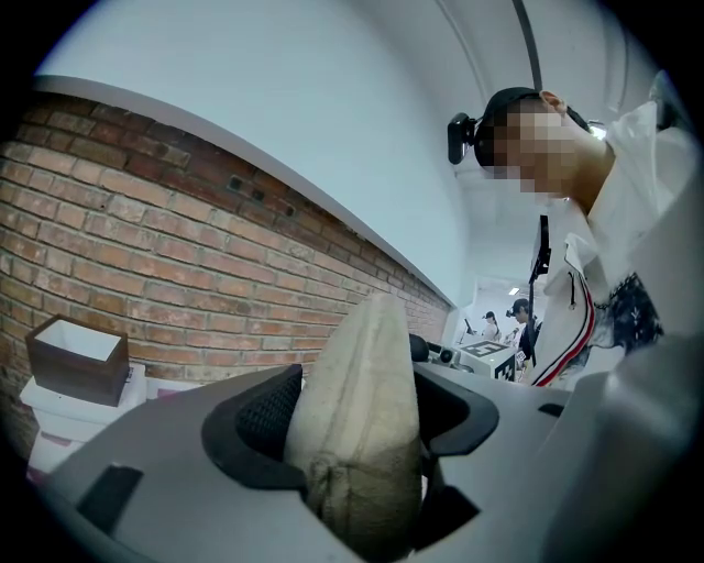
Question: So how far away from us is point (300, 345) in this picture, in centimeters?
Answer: 63.4 cm

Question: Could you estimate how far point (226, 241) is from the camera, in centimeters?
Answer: 39.9 cm

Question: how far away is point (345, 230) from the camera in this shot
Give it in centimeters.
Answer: 70.5 cm

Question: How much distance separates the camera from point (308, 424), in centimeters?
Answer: 7.1 cm

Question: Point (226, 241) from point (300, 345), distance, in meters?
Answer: 0.464 m

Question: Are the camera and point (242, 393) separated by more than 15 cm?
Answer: nope

